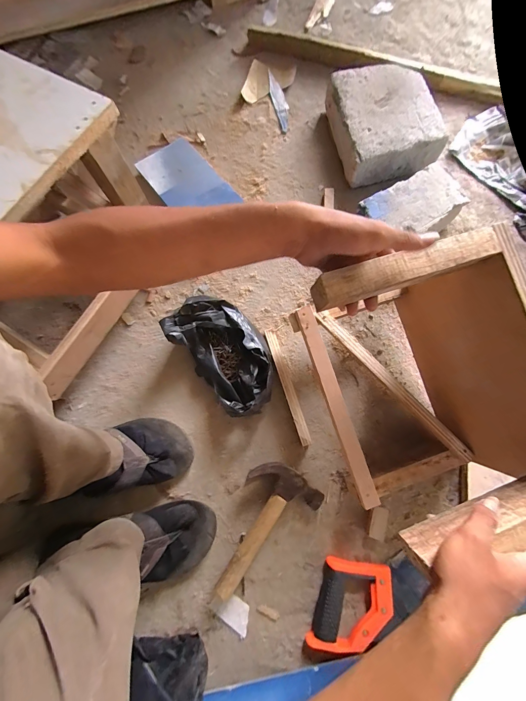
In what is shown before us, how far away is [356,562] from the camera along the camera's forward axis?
0.462 m

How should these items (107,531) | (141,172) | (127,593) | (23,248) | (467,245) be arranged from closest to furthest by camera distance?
(23,248), (127,593), (467,245), (107,531), (141,172)

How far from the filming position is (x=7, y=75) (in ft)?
1.200

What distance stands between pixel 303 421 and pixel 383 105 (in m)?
0.670

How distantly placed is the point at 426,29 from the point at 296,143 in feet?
1.678

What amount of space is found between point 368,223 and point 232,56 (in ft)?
2.600

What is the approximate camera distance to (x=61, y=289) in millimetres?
281

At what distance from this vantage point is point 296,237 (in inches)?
11.21

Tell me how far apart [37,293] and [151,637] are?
54.1cm

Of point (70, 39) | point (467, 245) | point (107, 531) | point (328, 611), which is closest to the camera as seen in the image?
point (467, 245)

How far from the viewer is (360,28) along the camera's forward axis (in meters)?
0.748

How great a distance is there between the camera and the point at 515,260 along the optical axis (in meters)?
0.305

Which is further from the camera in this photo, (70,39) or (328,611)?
(70,39)

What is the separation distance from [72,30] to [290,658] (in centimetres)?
141.3

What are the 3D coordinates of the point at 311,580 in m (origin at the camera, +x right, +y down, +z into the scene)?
(0.080, 0.378, 0.466)

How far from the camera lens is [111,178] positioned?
400 mm

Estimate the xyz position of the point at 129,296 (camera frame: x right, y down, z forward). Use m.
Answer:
(-0.239, -0.097, 0.507)

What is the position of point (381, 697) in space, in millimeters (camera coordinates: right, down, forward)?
(93, 271, 221)

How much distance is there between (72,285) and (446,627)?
0.446 m

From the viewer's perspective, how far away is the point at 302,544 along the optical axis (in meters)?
0.478

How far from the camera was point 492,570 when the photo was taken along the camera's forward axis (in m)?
0.243

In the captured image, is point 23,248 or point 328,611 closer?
point 23,248

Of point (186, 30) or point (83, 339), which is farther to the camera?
point (186, 30)
